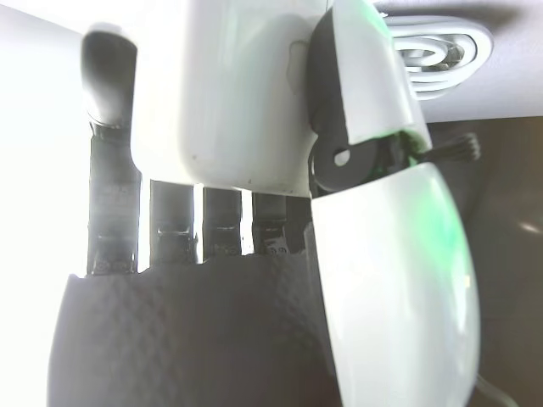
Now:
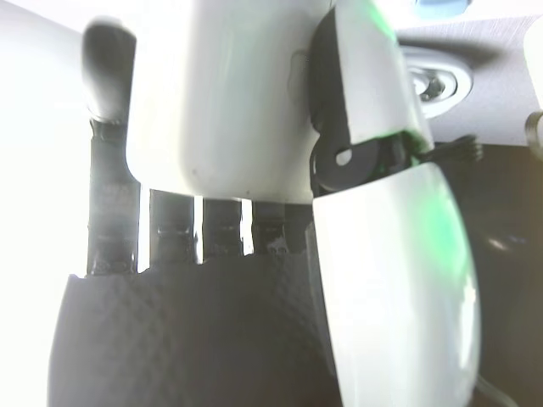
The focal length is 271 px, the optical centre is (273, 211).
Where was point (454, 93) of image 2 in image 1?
[474, 59]
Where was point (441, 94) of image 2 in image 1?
[461, 61]
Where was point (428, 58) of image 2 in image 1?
[444, 24]
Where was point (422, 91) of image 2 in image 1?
[441, 61]
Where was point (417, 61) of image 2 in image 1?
[434, 28]
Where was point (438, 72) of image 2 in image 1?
[456, 37]
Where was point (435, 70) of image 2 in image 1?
[453, 35]
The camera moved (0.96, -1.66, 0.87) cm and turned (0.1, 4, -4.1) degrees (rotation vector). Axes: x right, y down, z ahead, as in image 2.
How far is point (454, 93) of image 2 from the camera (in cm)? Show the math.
Match in image 1: (474, 59)
Lens distortion: too large to triangulate
Depth by eye ≈ 20.3 cm
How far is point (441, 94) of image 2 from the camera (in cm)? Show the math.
Match in image 1: (461, 61)
Lens distortion: too large to triangulate
Depth by eye ≈ 20.8 cm
